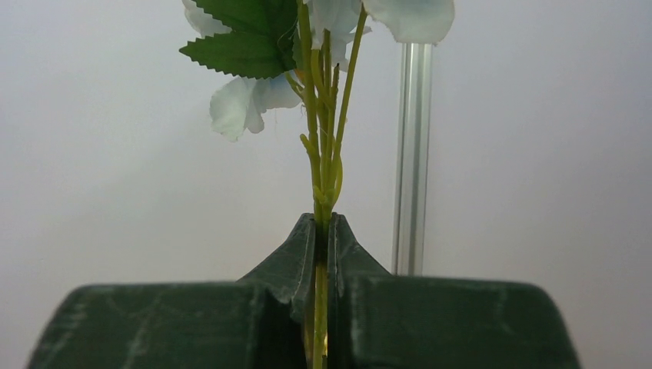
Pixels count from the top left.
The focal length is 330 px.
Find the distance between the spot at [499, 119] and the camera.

434 mm

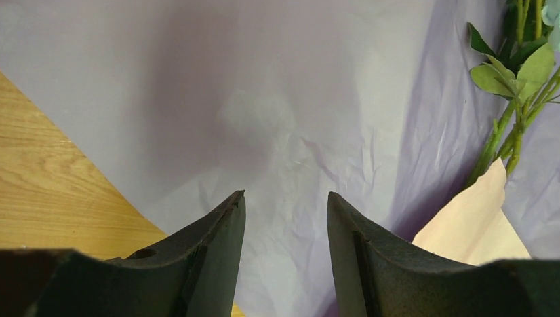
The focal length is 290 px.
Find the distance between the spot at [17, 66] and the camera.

134 mm

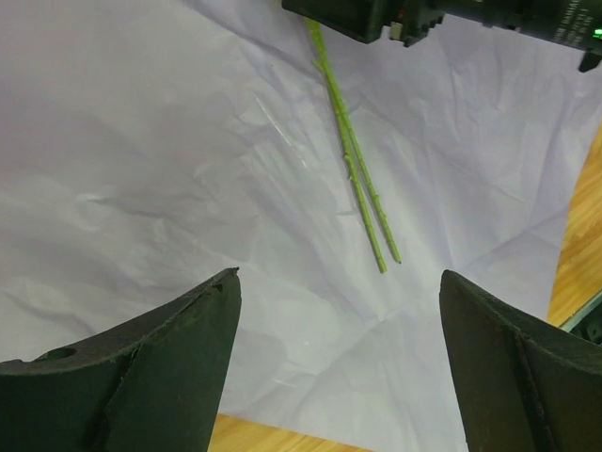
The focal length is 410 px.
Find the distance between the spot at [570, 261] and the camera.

440 mm

